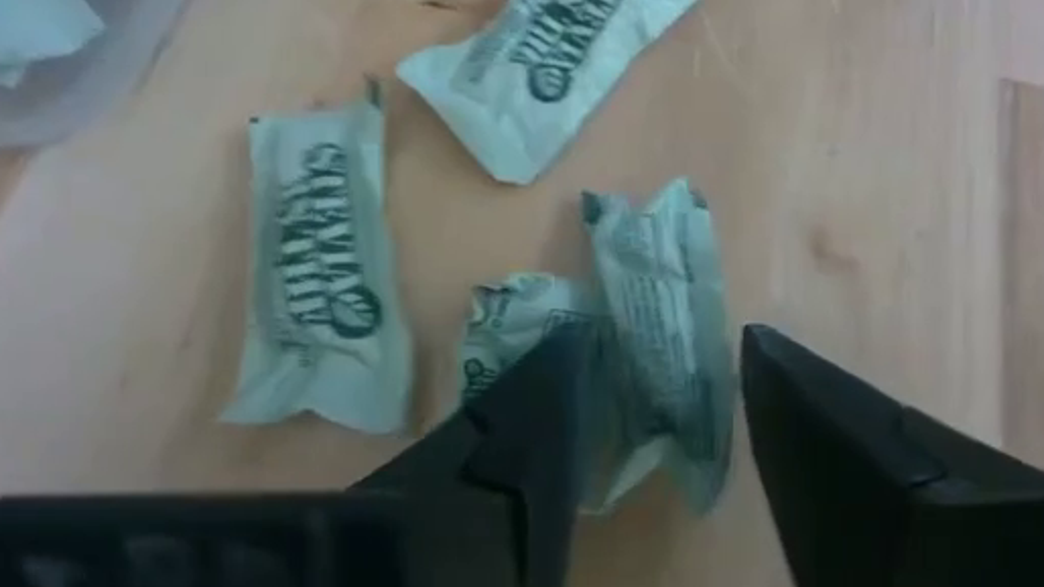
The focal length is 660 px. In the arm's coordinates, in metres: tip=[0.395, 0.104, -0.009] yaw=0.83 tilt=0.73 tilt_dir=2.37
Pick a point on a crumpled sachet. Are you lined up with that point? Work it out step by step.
Crumpled sachet: at (650, 321)
Where the gripper would land if lowered vertically: (677, 362)
Offset right in the picture ≈ -0.005 m
Offset up in the picture ≈ 0.004 m
Picture right, in the arm's axes = (cos(yaw), sin(yaw)) = (cos(0.83), sin(0.83)) = (0.675, 0.738)
Picture up, in the arm's axes = (-sin(yaw), cos(yaw)) = (-0.738, 0.675)
Move = offset right · picture right + offset up · picture up = -0.005 · (0.675, 0.738) + 0.004 · (-0.738, 0.675) = (-0.006, -0.001) m
New position = tip + move = (0.395, 0.104) + (-0.006, -0.001) = (0.389, 0.103) m
Length of the move = √((-0.006)² + (-0.001)²) = 0.006 m
Lined up (within 0.02 m)? 0.006 < 0.02, so yes
